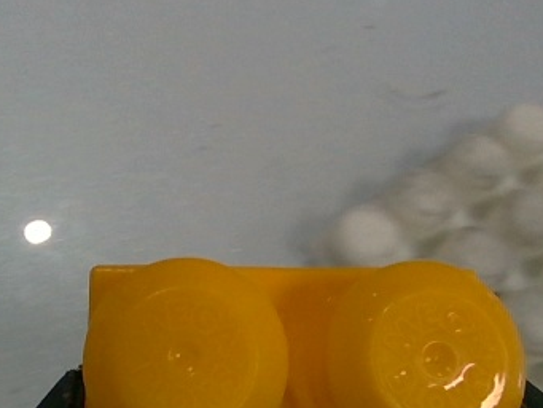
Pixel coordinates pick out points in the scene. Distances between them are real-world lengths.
For the log: distance between the spot at pixel (422, 160) and the spot at pixel (351, 222)?
Answer:
Roughly 7.0 centimetres.
Depth of the spot at pixel (171, 203) from the viewer?
Answer:
Roughly 28.9 centimetres.
Which is nearest the camera out of the spot at pixel (144, 75) and the spot at pixel (491, 360)?
Answer:
The spot at pixel (491, 360).
Which sits further from the lens, the spot at pixel (351, 222) or the spot at pixel (169, 10)?
Answer:
The spot at pixel (169, 10).
how far apart the spot at pixel (144, 75) and the spot at pixel (304, 109)
Answer:
Roughly 8.3 centimetres.
I'm wondering how far the spot at pixel (171, 203) is from the spot at pixel (169, 10).
Answer:
Roughly 12.0 centimetres.
Depth of the spot at pixel (422, 160) from the viewer?
Answer:
Roughly 31.7 centimetres.
Determine whether the spot at pixel (304, 109) is positioned at a distance of less than 18 centimetres from the camera.
Answer:
Nope.
